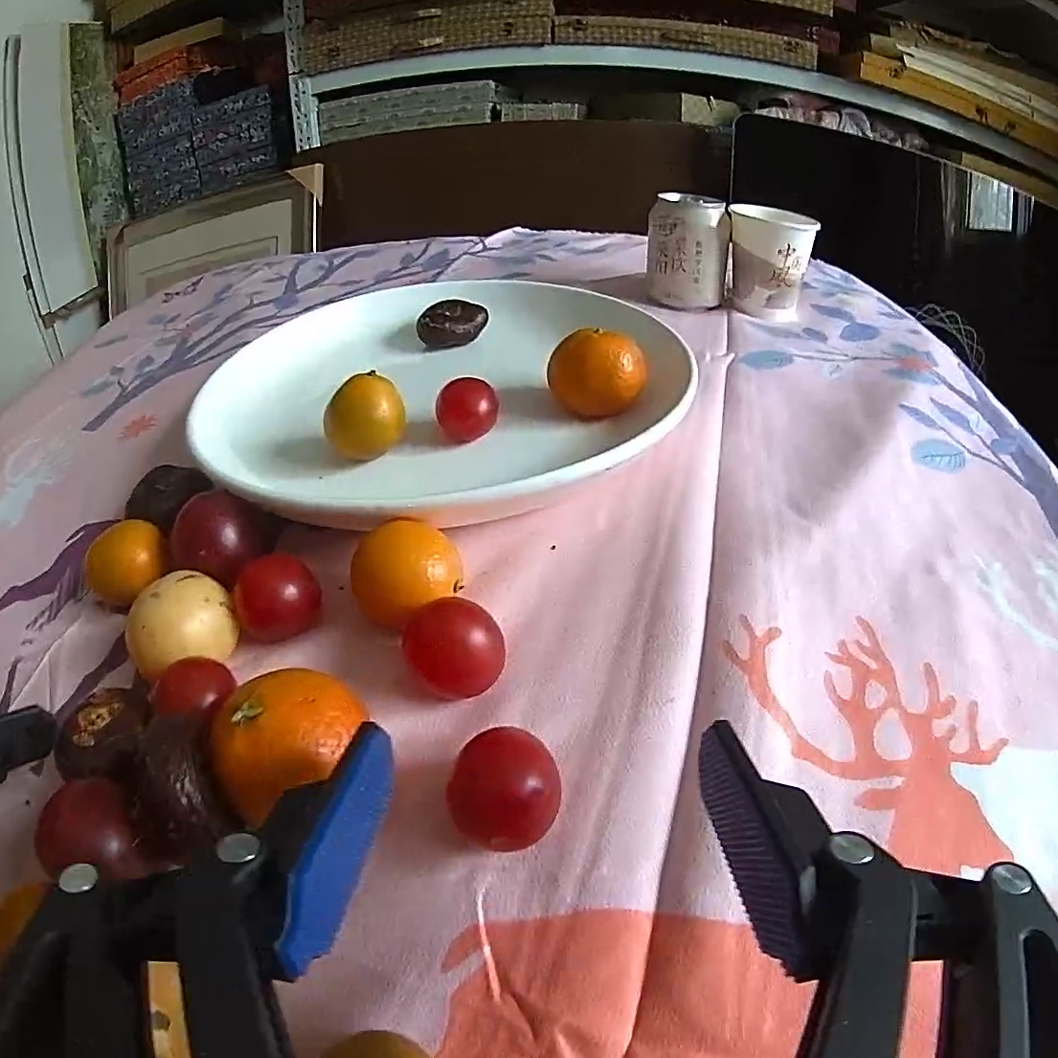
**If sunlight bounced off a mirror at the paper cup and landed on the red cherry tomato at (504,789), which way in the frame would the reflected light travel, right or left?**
left

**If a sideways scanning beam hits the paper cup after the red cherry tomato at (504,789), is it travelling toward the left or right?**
right

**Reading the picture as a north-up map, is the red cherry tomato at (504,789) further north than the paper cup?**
no

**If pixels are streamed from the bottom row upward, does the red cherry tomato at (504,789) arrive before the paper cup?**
yes

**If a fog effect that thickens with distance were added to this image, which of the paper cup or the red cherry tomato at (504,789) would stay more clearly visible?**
the red cherry tomato

